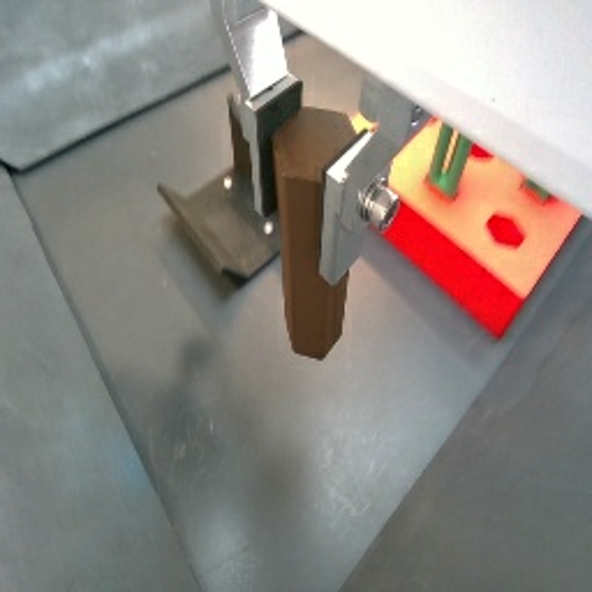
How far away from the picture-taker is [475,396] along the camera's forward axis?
307mm

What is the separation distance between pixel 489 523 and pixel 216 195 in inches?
13.62

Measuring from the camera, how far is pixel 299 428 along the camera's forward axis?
296 millimetres

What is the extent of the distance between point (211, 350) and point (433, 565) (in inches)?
8.39

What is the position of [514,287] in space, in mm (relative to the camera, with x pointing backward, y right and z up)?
(-299, 188, 5)

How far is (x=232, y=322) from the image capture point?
0.344 m

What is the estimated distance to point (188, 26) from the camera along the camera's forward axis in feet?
1.765

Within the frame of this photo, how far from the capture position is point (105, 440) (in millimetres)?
266

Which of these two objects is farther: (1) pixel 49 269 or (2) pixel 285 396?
(1) pixel 49 269

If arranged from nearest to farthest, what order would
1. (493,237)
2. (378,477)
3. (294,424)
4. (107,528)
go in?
(107,528) < (378,477) < (294,424) < (493,237)

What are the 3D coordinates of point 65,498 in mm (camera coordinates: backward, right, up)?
(-222, -139, -94)

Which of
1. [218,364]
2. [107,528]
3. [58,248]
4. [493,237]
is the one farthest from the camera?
[58,248]

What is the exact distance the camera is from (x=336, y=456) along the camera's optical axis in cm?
28.4

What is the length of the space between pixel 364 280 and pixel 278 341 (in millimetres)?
101

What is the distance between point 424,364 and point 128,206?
348mm

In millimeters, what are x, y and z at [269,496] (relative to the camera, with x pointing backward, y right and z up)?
(-271, -15, -113)

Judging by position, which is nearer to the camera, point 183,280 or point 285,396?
point 285,396

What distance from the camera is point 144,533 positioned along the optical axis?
0.776ft

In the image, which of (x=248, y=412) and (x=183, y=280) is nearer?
(x=248, y=412)

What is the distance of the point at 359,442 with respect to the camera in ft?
0.950

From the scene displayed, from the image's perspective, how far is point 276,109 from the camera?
5.13 inches

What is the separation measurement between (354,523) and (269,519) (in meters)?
0.063
